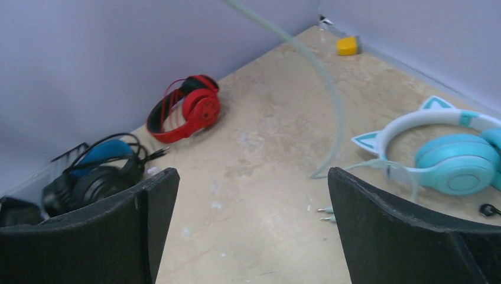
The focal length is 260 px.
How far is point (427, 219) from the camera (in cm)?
7.4
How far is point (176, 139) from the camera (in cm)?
54.5
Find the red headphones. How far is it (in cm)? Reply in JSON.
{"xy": [199, 89], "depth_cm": 54.1}
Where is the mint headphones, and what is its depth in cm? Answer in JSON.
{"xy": [458, 159], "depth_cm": 31.1}
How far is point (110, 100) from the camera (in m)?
0.625
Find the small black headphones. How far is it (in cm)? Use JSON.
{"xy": [89, 181], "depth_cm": 43.9}
